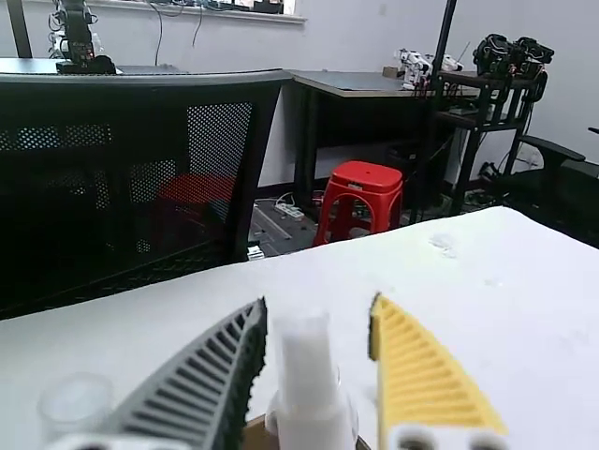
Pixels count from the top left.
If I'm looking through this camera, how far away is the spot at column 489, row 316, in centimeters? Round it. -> approx. 42 cm
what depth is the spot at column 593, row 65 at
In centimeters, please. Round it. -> approx. 214 cm
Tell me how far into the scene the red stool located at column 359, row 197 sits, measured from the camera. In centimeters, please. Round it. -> approx. 183 cm
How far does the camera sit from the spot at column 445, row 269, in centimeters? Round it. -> approx. 49 cm
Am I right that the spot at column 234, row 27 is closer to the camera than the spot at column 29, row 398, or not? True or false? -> false
